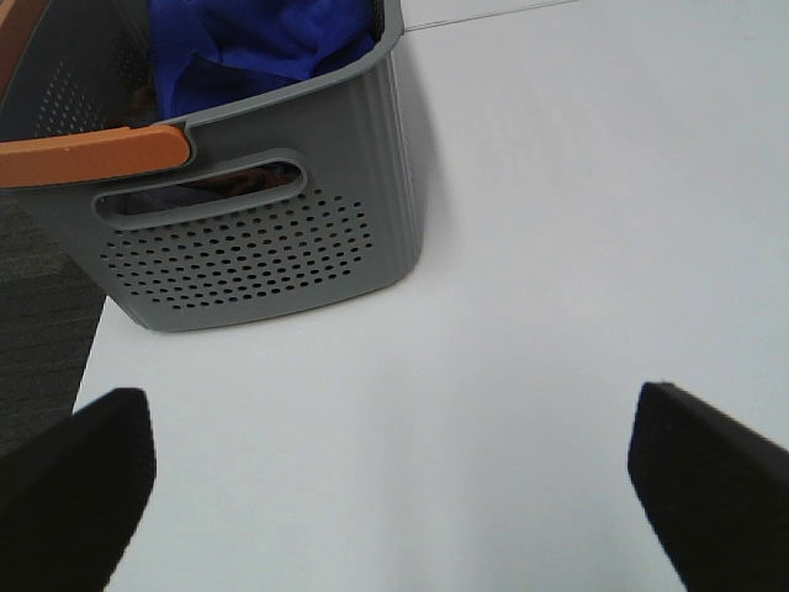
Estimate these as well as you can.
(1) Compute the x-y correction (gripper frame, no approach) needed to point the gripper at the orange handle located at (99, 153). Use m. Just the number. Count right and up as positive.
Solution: (-0.144, 0.017)
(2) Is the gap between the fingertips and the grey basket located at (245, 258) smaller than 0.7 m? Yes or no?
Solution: yes
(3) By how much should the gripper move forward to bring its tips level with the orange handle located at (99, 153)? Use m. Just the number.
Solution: 0.209
